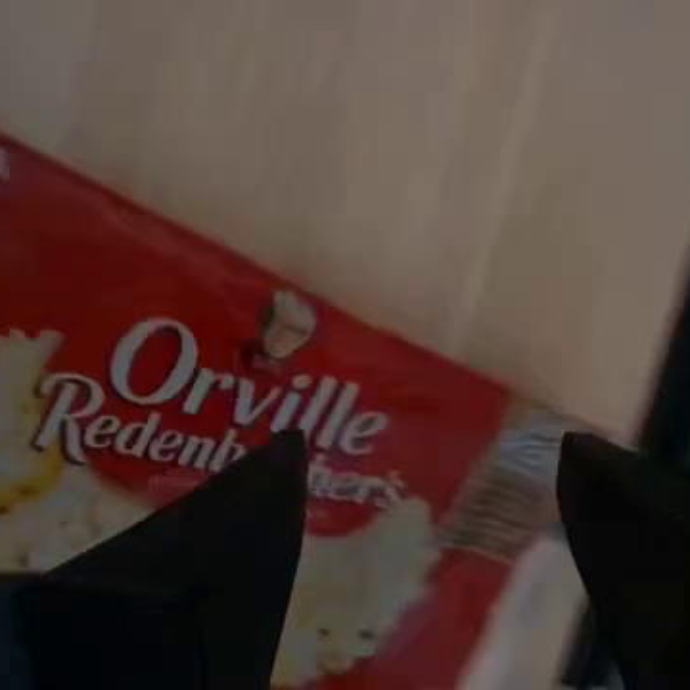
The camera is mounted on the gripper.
Depth aside, aligning with the bag located at x=14, y=307 needs a move of 8 cm to the left and 3 cm up.
